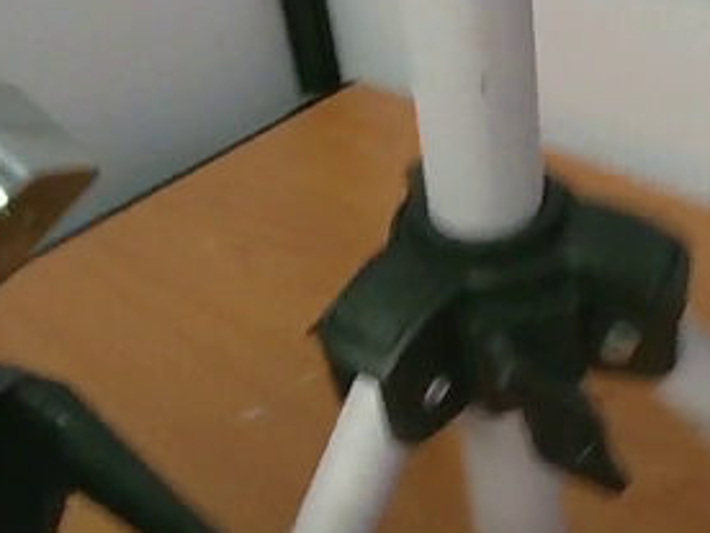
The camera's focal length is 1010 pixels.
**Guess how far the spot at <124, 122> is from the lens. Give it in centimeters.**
77.1 cm

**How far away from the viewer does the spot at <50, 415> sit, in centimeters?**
22.7 cm

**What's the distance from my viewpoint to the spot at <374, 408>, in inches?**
6.4 in

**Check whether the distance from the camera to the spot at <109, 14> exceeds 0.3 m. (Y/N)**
Y

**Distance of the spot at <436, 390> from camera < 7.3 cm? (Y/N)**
N

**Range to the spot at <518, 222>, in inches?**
6.4 in

